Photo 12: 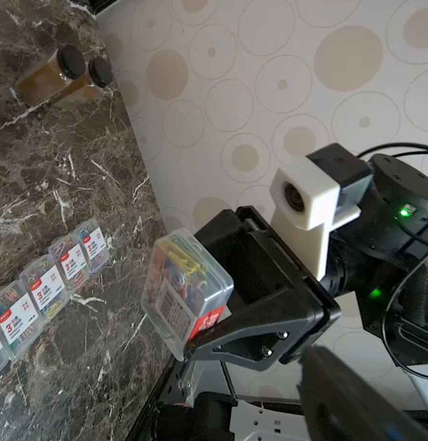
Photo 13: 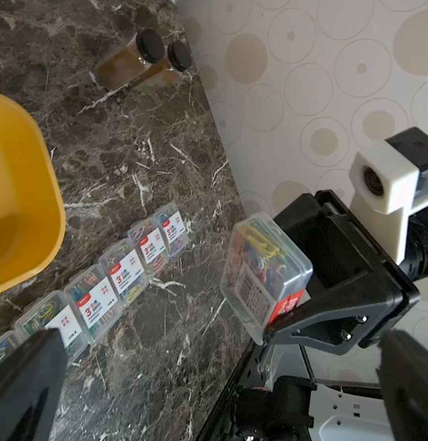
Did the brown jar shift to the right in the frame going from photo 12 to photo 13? yes
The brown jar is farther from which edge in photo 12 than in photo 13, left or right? right
